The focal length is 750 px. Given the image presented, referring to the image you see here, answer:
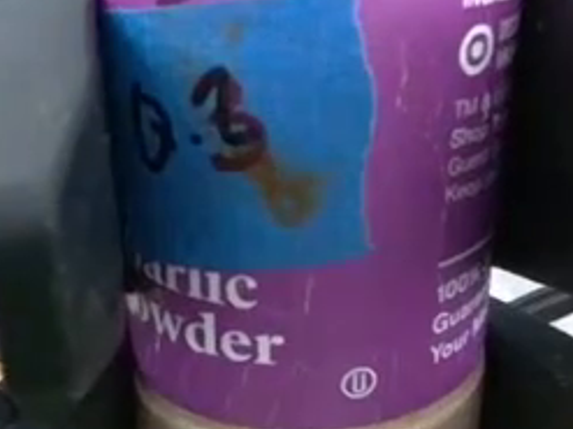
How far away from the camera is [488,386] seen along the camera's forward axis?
9.2cm

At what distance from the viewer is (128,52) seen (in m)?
0.068

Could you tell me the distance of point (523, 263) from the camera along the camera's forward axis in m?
0.082

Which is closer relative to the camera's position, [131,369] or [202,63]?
[202,63]

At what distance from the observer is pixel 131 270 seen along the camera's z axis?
80 millimetres

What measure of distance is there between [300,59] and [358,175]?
0.012 m

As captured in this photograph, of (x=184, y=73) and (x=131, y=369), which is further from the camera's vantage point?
(x=131, y=369)

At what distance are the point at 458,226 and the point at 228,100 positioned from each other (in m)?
0.026

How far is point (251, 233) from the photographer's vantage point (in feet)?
0.231

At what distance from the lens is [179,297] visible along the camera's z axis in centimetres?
7.6

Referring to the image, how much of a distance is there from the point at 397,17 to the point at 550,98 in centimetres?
1.7

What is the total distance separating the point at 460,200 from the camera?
74mm

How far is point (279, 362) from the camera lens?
75 mm

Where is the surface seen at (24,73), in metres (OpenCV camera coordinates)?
(-0.020, -0.011, 0.056)

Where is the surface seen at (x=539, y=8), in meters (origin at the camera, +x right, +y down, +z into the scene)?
(0.023, -0.019, 0.071)

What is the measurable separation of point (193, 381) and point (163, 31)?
3.7 cm
